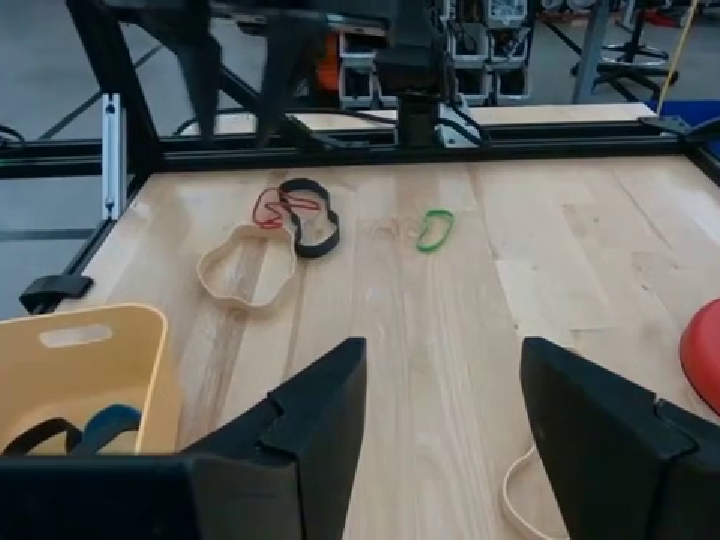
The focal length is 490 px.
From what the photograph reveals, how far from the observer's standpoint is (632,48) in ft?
9.62

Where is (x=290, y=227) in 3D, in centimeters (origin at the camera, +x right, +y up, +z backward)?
(-7.5, 4.7, -54.0)

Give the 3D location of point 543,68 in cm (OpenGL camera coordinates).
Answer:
(120.2, 131.8, -307.7)

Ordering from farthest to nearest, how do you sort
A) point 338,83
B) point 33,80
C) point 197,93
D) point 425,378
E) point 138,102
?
point 33,80 > point 338,83 > point 138,102 > point 425,378 > point 197,93

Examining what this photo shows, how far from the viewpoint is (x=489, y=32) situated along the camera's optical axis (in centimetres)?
197.5

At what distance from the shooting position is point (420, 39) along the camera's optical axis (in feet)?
1.78

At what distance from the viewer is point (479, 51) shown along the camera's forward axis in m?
2.03

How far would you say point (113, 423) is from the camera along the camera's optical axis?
352 mm

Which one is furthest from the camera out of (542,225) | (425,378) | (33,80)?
(33,80)

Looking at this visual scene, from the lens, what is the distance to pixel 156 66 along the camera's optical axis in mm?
3562

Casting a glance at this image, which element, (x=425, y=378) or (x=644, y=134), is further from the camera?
(x=644, y=134)

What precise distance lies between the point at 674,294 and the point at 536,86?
2.79 m

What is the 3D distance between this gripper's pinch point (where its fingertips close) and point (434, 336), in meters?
0.30

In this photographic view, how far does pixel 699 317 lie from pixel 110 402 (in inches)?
18.11

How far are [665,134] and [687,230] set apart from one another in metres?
0.20

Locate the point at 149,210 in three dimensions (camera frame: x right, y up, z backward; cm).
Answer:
(-24.6, 6.9, -58.7)

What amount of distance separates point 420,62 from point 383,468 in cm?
44.1

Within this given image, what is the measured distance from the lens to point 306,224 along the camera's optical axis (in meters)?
0.55

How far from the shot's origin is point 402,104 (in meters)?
0.61

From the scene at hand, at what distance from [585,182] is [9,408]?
602 mm

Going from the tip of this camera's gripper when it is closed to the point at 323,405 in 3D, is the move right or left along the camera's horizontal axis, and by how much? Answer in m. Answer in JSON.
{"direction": "left", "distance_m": 0.024}

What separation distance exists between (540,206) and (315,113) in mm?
399

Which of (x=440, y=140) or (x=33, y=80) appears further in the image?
(x=33, y=80)

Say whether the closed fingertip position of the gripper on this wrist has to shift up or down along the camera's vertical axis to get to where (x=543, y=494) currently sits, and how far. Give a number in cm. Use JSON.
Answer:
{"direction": "down", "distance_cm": 12.2}

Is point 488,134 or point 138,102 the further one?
point 488,134

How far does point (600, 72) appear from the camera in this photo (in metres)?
2.81

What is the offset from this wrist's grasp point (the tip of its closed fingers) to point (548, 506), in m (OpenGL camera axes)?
(0.097, -0.127, -0.181)
